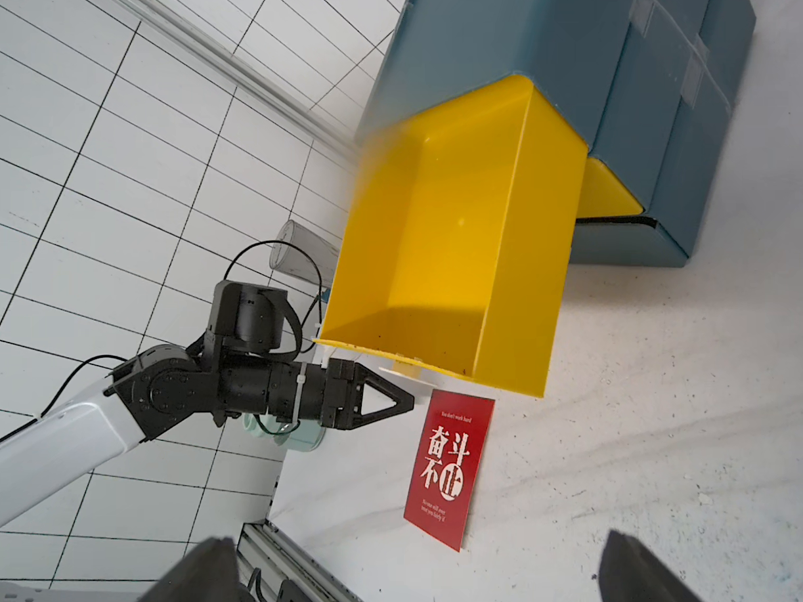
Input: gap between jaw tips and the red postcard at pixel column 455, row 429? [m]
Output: about 0.398 m
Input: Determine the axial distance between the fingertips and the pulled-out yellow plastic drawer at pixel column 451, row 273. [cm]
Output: about 25.2 cm
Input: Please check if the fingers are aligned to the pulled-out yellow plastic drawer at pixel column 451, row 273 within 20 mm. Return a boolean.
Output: false
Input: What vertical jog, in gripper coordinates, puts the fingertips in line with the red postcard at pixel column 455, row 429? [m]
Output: 0.237 m down
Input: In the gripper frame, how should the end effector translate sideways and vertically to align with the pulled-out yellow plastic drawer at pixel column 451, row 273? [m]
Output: 0.025 m to the right, then 0.039 m down
